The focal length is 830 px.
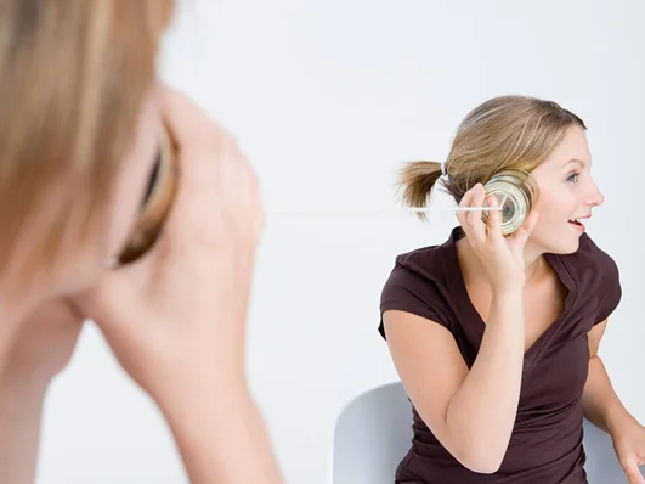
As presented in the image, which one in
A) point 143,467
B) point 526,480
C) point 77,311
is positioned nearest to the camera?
point 77,311

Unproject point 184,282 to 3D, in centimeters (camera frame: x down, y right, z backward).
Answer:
(2, -7, -45)

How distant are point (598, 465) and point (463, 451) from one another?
1.34ft

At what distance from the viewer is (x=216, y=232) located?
46 cm

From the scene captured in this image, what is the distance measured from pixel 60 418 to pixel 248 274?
5.95 ft

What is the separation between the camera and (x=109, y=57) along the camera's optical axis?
362mm

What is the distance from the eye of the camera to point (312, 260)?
2.26m

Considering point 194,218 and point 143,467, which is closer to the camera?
point 194,218

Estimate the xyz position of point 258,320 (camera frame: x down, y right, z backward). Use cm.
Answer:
(21, -17, -222)

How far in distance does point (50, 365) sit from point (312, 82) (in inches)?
66.6

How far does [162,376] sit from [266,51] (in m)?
1.84

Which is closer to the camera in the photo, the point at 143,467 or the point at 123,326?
the point at 123,326

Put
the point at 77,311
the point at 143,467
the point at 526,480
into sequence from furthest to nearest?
the point at 143,467
the point at 526,480
the point at 77,311

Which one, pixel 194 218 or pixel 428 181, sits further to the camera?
pixel 428 181

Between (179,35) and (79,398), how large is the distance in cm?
189

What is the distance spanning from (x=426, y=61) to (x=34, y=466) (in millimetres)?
1779

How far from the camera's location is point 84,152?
36 cm

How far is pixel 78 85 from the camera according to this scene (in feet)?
1.16

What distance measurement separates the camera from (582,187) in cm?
132

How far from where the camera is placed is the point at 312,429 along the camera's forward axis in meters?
2.10

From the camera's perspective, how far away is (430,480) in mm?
1290

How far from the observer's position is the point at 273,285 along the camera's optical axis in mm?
2237

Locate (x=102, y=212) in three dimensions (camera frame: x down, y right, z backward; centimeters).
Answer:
(-1, -11, -40)
